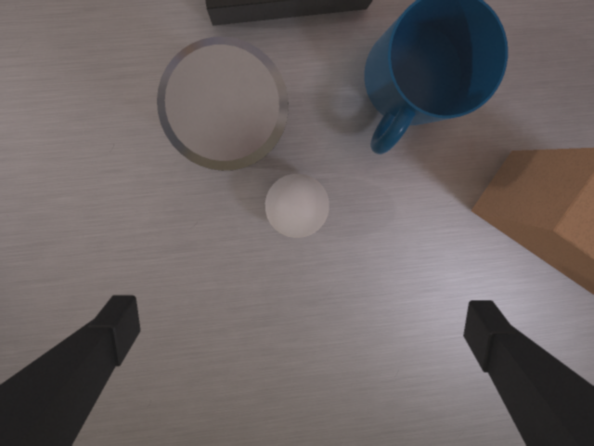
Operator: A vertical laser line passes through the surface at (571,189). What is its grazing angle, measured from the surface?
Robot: about 0 degrees
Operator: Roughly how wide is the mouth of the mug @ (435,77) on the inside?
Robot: about 6.7 cm
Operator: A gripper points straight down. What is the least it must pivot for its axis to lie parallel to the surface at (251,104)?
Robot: about 90 degrees
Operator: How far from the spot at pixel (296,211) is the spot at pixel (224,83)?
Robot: about 11.6 cm
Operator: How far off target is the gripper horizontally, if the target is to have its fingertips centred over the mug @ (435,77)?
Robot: about 14.5 cm
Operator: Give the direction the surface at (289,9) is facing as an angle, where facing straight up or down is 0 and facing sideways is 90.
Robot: about 90 degrees
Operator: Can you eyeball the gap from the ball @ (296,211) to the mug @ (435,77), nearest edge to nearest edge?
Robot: about 3.9 cm
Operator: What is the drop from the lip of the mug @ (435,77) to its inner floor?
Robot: about 5.6 cm
